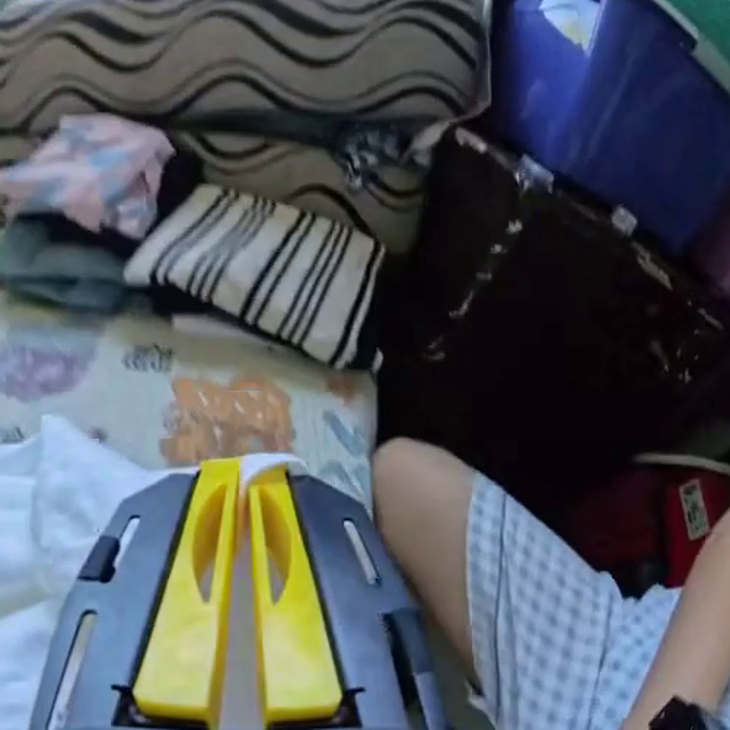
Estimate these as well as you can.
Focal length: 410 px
Using depth, how far is point (x=281, y=407) from point (x=579, y=570)?
=> 44 centimeters.
Distance of point (x=34, y=136) from the lens?
=> 67 centimeters.
Say the depth of point (x=111, y=98).
=> 67 centimeters.
Calculate the distance from point (x=111, y=98) to point (x=203, y=229).
=> 42 centimeters.
What's the camera's distance to point (x=281, y=407)?
=> 57 centimeters.
